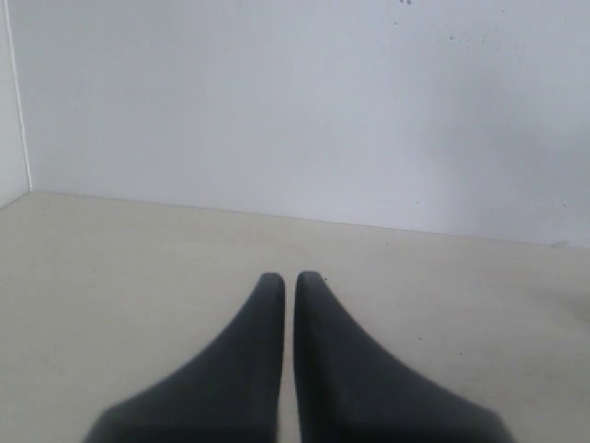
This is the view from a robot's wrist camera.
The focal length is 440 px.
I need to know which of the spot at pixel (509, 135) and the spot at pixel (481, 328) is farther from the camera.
The spot at pixel (509, 135)
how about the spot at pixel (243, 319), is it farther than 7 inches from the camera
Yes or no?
No
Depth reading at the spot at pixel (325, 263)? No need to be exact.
Roughly 23 inches
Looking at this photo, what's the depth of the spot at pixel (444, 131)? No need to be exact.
Roughly 25 inches
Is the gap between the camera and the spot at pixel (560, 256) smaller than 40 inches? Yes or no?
Yes
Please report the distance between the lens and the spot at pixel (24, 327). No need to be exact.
Roughly 17 inches
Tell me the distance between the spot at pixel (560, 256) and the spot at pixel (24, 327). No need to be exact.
Roughly 27 inches
